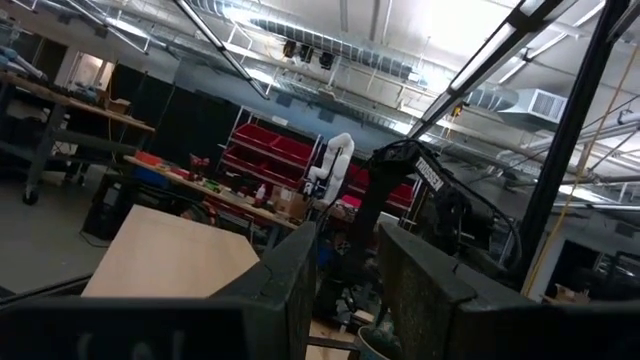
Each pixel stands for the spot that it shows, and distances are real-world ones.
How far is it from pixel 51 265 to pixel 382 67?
3.562 m

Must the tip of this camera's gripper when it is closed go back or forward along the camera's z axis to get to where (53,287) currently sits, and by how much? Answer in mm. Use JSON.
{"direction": "forward", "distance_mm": 340}

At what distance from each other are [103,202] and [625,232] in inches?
248.05

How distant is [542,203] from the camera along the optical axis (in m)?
0.683

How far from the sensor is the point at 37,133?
3.347 m

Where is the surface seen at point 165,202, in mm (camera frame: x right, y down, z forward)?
(-1443, 181, 2971)

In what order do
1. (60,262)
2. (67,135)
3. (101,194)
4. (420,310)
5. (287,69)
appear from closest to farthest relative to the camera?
(420,310)
(60,262)
(101,194)
(67,135)
(287,69)

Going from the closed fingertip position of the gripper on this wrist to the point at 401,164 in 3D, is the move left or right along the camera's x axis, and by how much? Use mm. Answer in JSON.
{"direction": "right", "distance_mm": 159}

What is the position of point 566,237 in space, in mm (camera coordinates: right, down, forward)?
(3481, 779, 4564)

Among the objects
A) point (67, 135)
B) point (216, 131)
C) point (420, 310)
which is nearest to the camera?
point (420, 310)

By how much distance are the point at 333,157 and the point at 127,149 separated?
248.0 centimetres

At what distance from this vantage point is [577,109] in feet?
2.242

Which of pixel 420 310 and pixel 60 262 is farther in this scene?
pixel 60 262

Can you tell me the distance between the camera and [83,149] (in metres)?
3.576

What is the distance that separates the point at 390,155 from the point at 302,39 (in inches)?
140.98

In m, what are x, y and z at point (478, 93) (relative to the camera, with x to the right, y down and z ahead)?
(1.642, -0.939, 3.382)

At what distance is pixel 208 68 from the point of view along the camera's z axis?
4934 millimetres

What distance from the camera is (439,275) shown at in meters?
0.068

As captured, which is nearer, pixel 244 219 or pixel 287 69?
pixel 244 219

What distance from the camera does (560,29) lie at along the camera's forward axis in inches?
99.08

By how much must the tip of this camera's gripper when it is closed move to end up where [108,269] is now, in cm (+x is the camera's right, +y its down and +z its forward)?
(-20.2, 5.9, 17.8)

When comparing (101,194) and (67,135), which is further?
(67,135)

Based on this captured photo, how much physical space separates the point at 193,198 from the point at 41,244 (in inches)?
45.23

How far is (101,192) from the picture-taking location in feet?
9.481

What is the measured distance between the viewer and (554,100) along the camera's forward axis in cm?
321.7

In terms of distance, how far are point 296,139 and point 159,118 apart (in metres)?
1.727

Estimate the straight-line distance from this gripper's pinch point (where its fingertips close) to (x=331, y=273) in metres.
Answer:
0.666
